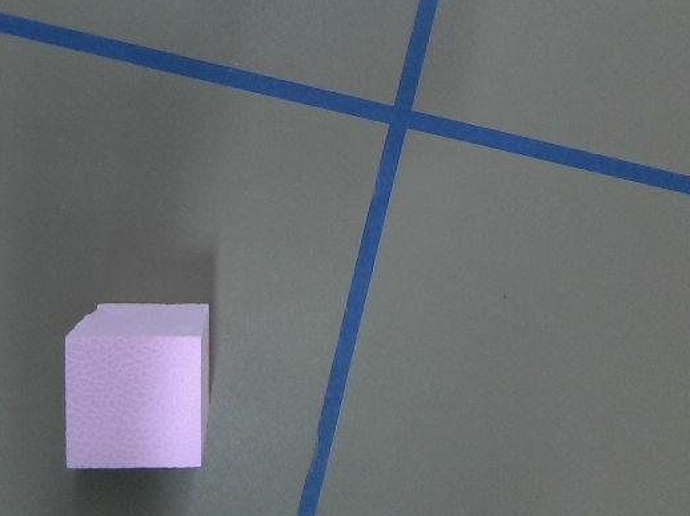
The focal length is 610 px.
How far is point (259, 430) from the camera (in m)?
0.35
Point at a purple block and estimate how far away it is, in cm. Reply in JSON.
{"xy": [135, 357], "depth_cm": 27.7}
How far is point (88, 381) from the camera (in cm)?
27.7
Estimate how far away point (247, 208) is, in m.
0.34
